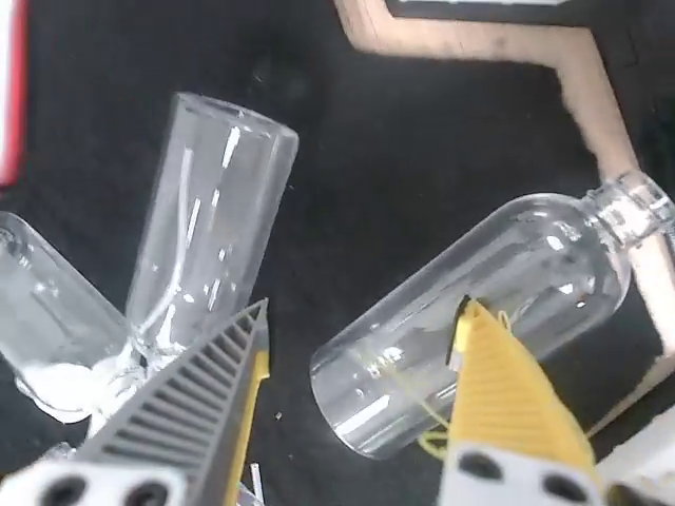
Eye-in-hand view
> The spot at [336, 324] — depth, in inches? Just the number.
8.8
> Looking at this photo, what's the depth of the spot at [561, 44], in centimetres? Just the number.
16.0
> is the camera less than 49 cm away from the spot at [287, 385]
yes
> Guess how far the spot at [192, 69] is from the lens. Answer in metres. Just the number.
0.253
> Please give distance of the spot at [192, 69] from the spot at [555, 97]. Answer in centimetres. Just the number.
18.1
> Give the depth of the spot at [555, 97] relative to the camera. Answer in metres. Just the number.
0.163
